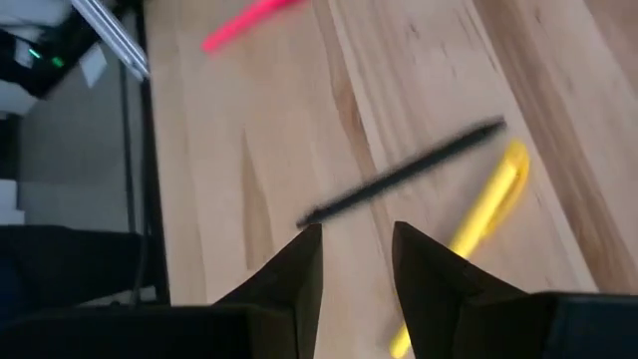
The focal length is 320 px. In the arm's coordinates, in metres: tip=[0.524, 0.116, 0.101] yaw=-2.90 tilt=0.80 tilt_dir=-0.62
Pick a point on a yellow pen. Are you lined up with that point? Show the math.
Yellow pen: pixel (499, 195)
Spot straight below the gripper: (435, 239)
Error right in the picture ~ 0.036 m
Error up in the picture ~ 0.021 m
Picture right, in the arm's axes = (cos(yaw), sin(yaw)) = (cos(-2.90), sin(-2.90)) = (-0.971, -0.239)
Picture up, in the arm's axes = (-sin(yaw), cos(yaw)) = (0.239, -0.971)
Move = error right * picture right + error up * picture up = 0.036 * (-0.971, -0.239) + 0.021 * (0.239, -0.971) = (-0.030, -0.029) m
New position = tip + move = (0.524, 0.116) + (-0.030, -0.029) = (0.494, 0.087) m
Length of the move = sqrt((-0.030)**2 + (-0.029)**2) = 0.042 m
Lined up (within 0.02 m)? 0.042 >= 0.02, so no
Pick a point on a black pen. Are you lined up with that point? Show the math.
Black pen: pixel (479, 134)
Spot straight below the gripper: (435, 239)
Error right in the picture ~ 0.030 m
Error up in the picture ~ 0.056 m
Picture right, in the arm's axes = (cos(yaw), sin(yaw)) = (cos(-2.90), sin(-2.90)) = (-0.971, -0.239)
Picture up, in the arm's axes = (-sin(yaw), cos(yaw)) = (0.239, -0.971)
Move = error right * picture right + error up * picture up = 0.030 * (-0.971, -0.239) + 0.056 * (0.239, -0.971) = (-0.016, -0.062) m
New position = tip + move = (0.524, 0.116) + (-0.016, -0.062) = (0.508, 0.054) m
Length of the move = sqrt((-0.016)**2 + (-0.062)**2) = 0.064 m
Lined up (within 0.02 m)? 0.064 >= 0.02, so no
